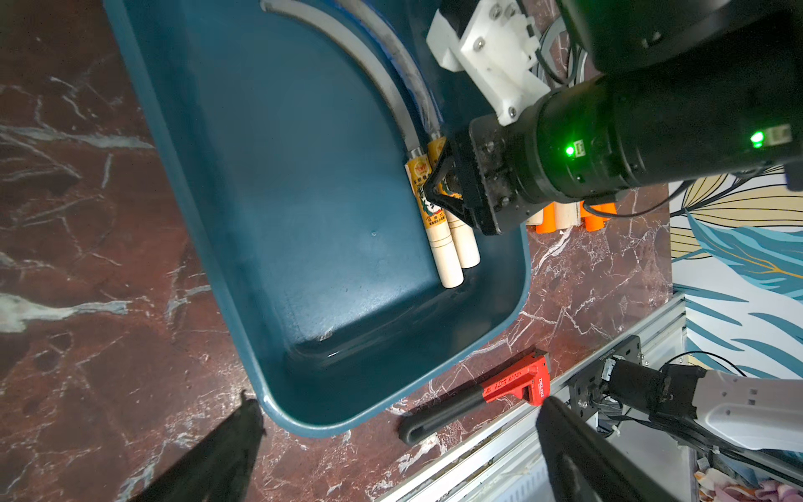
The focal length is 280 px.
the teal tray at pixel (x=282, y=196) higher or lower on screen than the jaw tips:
Higher
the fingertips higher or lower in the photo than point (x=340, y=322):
Lower
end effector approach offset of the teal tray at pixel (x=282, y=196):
15.8 centimeters
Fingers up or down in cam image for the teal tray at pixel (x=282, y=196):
Up
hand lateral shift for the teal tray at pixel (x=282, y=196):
9.4 centimeters left
